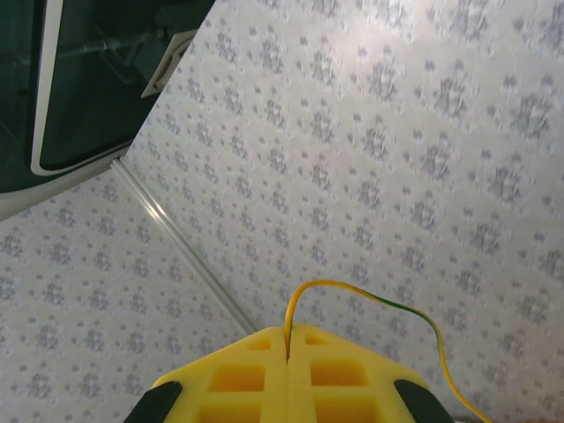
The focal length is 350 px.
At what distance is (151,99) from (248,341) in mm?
4092

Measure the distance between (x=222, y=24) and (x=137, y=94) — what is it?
11.592ft

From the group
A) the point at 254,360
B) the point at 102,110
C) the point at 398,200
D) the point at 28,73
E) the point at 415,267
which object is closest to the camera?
the point at 254,360

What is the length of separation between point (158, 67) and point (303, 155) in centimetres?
320.3

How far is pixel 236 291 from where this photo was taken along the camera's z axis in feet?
3.025

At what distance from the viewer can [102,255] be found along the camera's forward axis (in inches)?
31.56

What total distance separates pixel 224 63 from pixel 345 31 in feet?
0.721

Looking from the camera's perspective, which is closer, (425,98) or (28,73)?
(425,98)

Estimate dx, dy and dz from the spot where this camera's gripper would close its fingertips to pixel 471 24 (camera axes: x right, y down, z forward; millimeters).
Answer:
(202, -237, 272)

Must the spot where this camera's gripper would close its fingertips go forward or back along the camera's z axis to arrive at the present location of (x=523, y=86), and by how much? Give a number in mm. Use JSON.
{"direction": "forward", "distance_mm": 275}

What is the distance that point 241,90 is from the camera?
0.577m

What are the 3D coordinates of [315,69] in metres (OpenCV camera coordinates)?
(0.046, -0.203, 0.487)

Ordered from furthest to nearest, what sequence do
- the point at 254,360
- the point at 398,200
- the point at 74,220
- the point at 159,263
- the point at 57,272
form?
1. the point at 159,263
2. the point at 74,220
3. the point at 57,272
4. the point at 398,200
5. the point at 254,360

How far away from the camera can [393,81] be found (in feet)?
1.441

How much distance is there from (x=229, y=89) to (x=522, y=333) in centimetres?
60.9

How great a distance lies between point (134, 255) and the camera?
844mm

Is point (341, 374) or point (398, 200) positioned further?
point (398, 200)

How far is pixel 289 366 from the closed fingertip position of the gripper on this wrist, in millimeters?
25

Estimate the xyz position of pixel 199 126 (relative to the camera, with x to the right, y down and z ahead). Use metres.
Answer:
(-0.165, -0.169, 0.678)

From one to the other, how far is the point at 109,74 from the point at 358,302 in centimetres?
371.0

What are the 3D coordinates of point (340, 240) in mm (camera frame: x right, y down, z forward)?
(104, 51, 626)

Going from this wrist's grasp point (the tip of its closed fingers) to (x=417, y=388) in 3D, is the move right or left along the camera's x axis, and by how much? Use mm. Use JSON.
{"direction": "right", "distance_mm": 23}

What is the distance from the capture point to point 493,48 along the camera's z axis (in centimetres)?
36.5

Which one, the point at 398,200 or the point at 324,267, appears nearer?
the point at 398,200

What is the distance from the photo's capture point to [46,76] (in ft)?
6.969

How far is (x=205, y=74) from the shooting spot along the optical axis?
1.974ft

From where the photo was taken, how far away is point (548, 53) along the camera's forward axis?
34.4 centimetres
